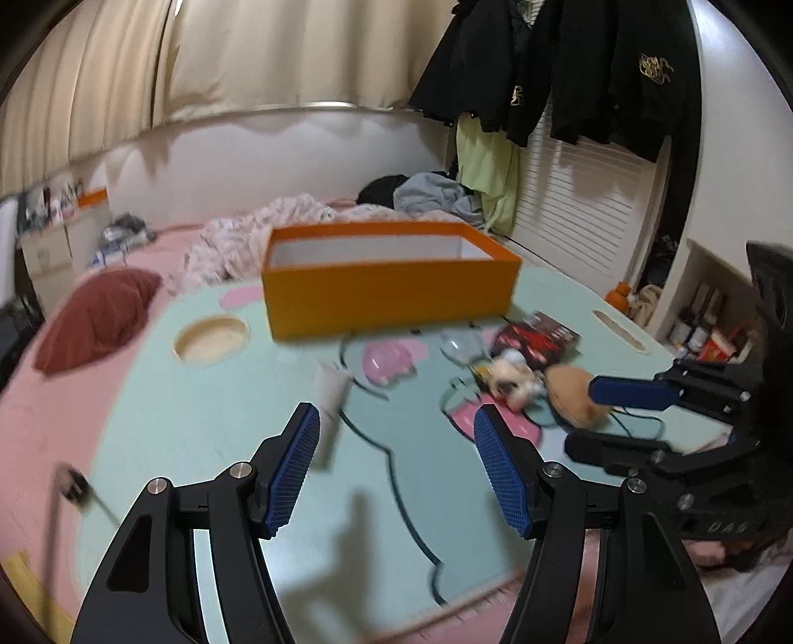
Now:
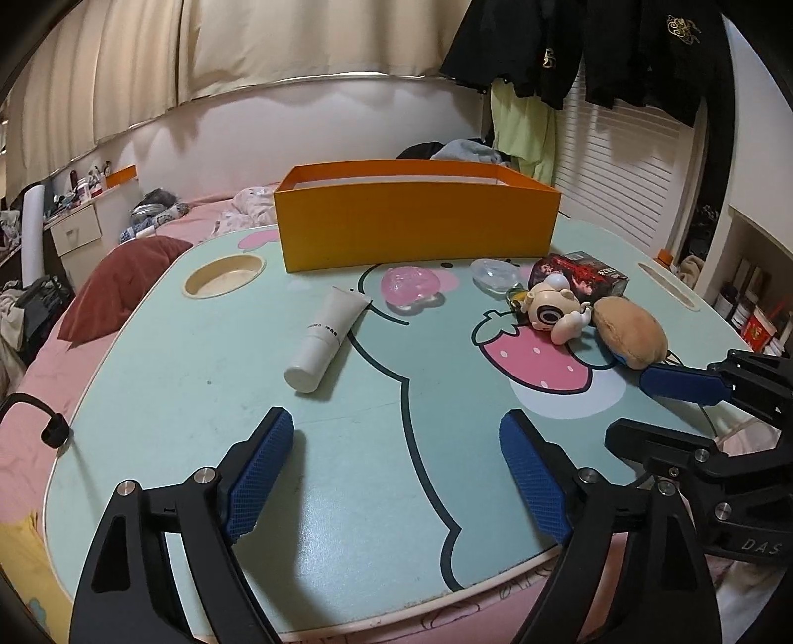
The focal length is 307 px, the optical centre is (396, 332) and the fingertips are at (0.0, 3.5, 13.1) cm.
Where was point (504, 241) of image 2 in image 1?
[468, 306]
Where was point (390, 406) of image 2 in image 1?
[379, 475]
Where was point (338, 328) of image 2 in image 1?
[329, 407]
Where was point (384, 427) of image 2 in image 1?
[375, 491]
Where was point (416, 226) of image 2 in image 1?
[389, 299]
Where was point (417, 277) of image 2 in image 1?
[392, 353]
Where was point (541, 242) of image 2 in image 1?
[502, 303]
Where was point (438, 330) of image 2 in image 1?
[413, 402]
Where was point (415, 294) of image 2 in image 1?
[391, 369]
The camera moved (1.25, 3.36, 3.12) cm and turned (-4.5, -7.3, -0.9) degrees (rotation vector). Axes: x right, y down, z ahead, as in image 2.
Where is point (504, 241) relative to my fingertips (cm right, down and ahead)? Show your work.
Match in image 1: (468, 306)
Lens distortion: too large to triangulate
Depth by eye ≈ 24.7 cm
Right of the camera ≈ 9.4 cm
Down from the camera ≈ -7.9 cm
From the fingertips = (right, down, depth) - fingertips = (9.4, -7.9, 24.7) - (0.0, 3.5, 13.1) = (9.4, -11.4, 11.6) cm
Between the fingers? no
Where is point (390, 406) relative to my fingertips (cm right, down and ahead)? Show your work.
Match in image 1: (379, 475)
Lens distortion: too large to triangulate
Depth by eye ≈ 13.2 cm
Right of the camera = (x - centre x) × depth / focal length = (390 - 396) × 13.2 / 307 = -0.3 cm
Down from the camera = (y - centre y) × depth / focal length = (406 - 332) × 13.2 / 307 = 3.2 cm
From the fingertips = (right, down, depth) - fingertips = (-0.3, 3.2, 13.2) - (0.0, 3.5, 13.1) = (-0.3, -0.3, 0.1) cm
Between the fingers? yes
